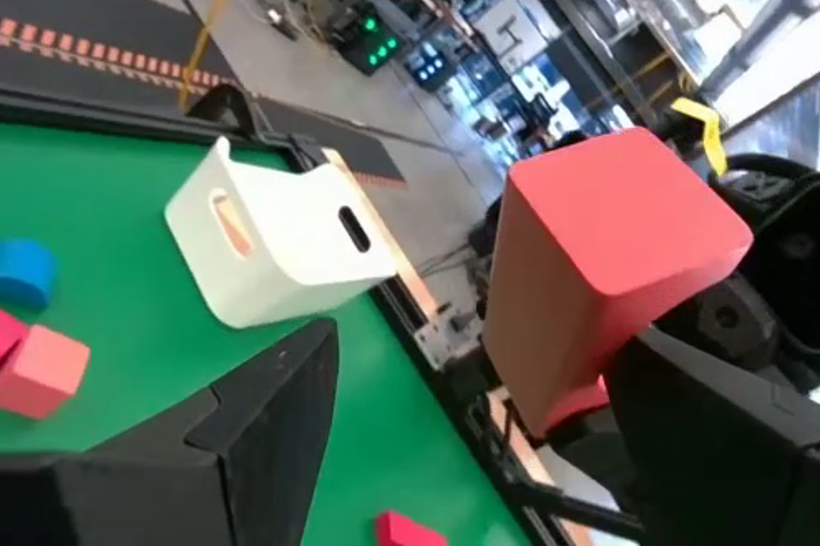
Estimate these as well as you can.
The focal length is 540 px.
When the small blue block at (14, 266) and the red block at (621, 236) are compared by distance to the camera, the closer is the red block.
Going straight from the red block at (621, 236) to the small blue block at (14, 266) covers 322 mm.
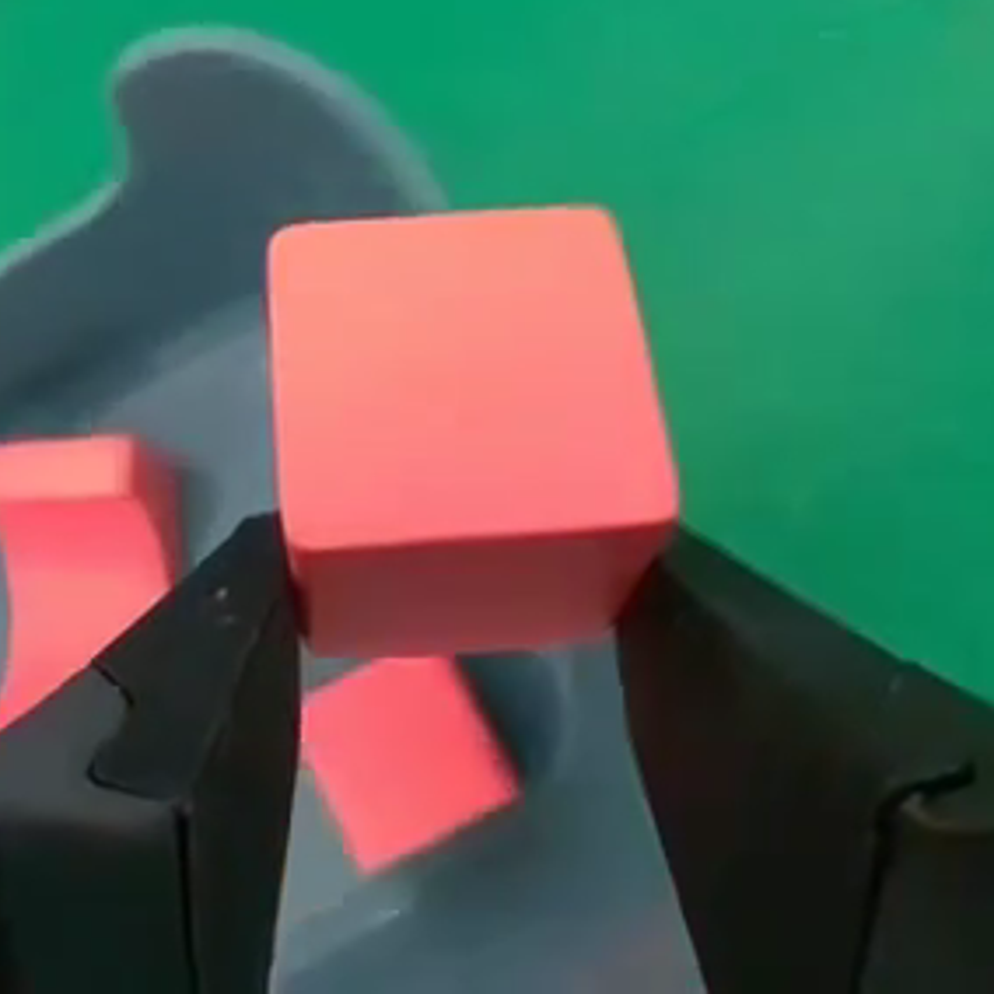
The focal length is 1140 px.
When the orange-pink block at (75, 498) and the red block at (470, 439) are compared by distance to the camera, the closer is the red block.
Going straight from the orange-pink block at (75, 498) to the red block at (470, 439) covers 125 mm.
